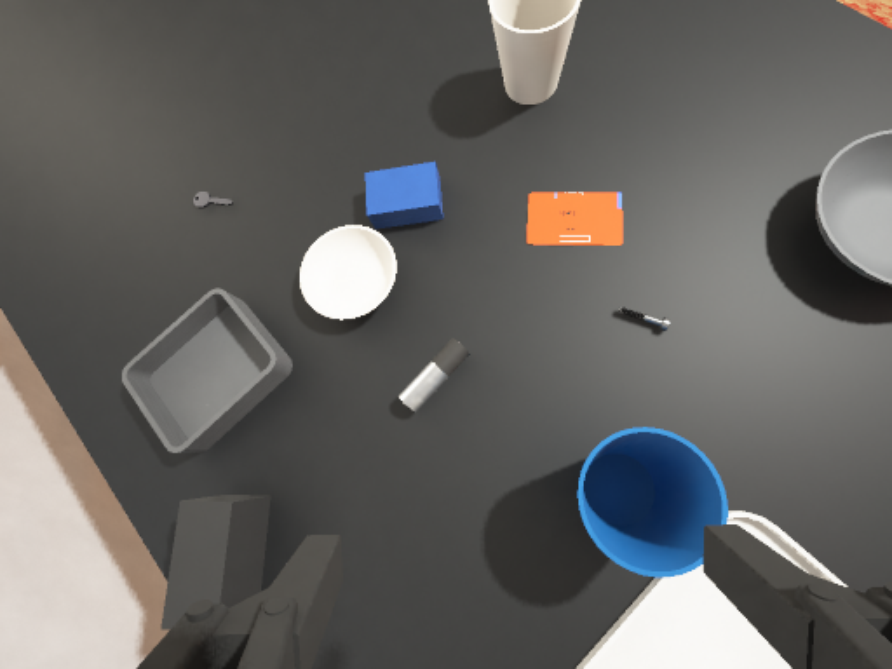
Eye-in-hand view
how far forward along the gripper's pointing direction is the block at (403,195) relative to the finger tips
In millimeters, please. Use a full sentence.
The along-axis distance from the fingertips to the block at (403,195) works out to 324 mm.

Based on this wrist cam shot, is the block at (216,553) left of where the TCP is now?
Yes

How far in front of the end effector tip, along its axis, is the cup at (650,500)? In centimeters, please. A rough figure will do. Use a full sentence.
The gripper's remaining advance to be level with the cup at (650,500) is 23 cm.

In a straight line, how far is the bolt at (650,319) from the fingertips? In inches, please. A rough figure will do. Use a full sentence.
The separation between the fingertips and the bolt at (650,319) measures 12 in.

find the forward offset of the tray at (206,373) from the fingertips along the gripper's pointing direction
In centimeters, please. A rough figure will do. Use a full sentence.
The remaining forward travel before the fingers are even with the tray at (206,373) is 32 cm.

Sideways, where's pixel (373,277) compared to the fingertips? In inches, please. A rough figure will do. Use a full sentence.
Measured left/right from the fingertips, pixel (373,277) sits 4 in to the left.

